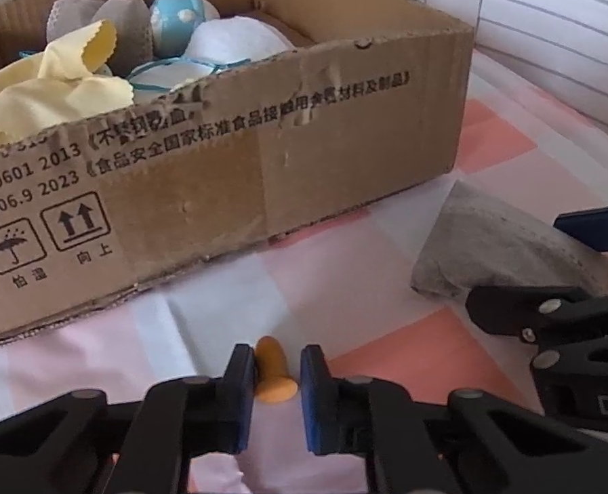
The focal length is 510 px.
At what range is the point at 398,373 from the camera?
6.69 inches

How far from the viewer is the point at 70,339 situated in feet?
0.582

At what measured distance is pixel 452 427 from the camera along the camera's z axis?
0.283 feet

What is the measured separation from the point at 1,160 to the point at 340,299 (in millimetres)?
129

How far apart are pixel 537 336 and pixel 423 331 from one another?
5.1 centimetres

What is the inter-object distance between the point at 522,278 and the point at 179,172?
128 millimetres

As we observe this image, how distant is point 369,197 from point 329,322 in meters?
0.061

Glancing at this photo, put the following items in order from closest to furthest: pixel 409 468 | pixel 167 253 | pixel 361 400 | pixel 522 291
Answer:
pixel 409 468
pixel 361 400
pixel 522 291
pixel 167 253

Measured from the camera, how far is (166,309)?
186 mm

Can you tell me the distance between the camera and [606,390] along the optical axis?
0.320 ft

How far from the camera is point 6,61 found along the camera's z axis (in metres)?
0.310

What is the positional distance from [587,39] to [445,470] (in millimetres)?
388

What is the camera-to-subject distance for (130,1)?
263 mm

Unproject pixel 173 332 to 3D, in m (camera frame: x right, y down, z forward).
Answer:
(-0.048, 0.031, 0.179)

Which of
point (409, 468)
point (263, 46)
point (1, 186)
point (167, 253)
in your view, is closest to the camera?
point (409, 468)

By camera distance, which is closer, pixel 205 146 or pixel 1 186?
pixel 1 186

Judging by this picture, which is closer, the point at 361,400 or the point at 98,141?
the point at 361,400

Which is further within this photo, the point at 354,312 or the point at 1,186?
the point at 354,312

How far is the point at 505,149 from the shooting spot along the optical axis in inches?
10.10

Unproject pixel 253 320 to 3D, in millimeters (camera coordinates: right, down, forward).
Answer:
(-18, 27, 185)

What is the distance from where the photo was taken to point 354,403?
10.1cm

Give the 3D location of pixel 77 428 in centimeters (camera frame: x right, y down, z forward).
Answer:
(-3.7, 3.0, 7.4)

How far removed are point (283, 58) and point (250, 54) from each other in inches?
4.74
